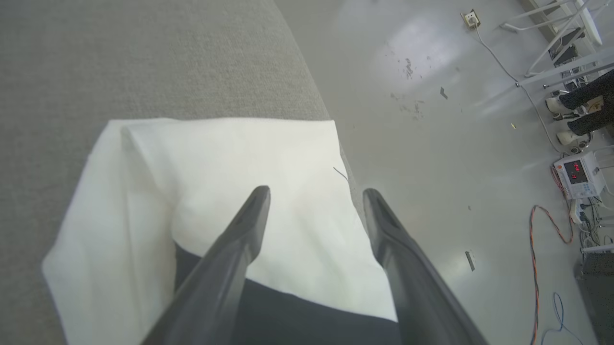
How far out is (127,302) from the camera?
12.5 cm

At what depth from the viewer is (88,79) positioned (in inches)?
5.79

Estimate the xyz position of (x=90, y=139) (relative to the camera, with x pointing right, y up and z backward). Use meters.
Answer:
(-0.130, 0.020, -0.138)

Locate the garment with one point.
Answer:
(215,154)

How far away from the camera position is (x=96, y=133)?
0.14 metres

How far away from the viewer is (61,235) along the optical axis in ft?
0.39

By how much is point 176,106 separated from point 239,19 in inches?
4.69

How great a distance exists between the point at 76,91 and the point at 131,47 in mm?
51

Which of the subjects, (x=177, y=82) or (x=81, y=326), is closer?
(x=81, y=326)

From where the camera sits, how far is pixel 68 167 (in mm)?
128

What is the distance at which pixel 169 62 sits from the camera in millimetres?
177

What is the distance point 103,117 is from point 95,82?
0.03 meters

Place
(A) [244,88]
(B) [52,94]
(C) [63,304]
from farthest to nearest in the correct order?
(A) [244,88]
(B) [52,94]
(C) [63,304]

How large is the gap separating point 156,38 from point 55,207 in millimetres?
138

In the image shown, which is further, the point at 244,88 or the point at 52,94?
the point at 244,88

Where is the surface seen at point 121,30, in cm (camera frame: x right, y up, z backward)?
(-13.7, 10.5, -16.8)

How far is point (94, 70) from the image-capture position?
15.0cm

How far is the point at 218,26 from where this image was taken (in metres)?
0.21
